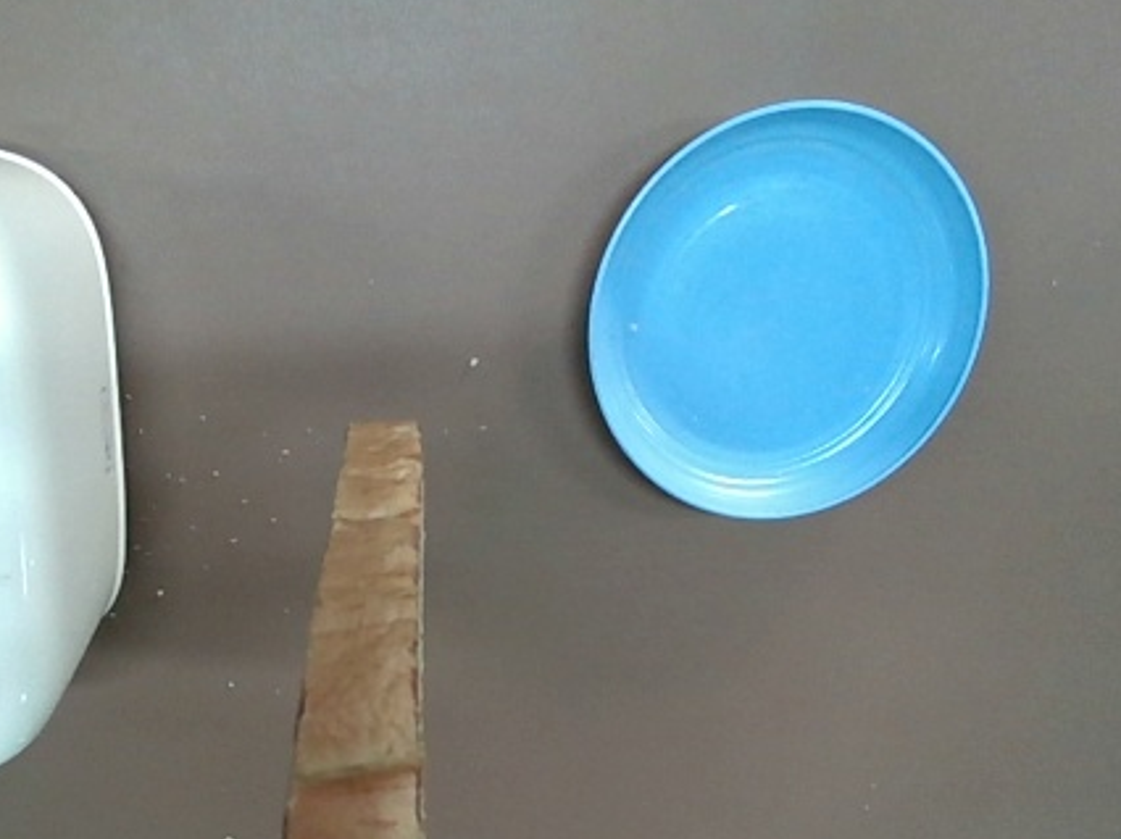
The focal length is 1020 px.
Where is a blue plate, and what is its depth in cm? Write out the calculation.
Location: (793, 277)
Edge pixels: (636, 461), (941, 156)
Apparent span = √((941 - 636)² + (461 - 156)²) = 431 px
Physical span ≈ 19.7 cm
Depth = focal length × physical span / apparent span = 1020 × 19.7 / 431 = 46.6 cm
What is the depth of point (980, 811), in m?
0.64
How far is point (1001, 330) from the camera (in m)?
0.53
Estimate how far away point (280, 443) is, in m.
0.51
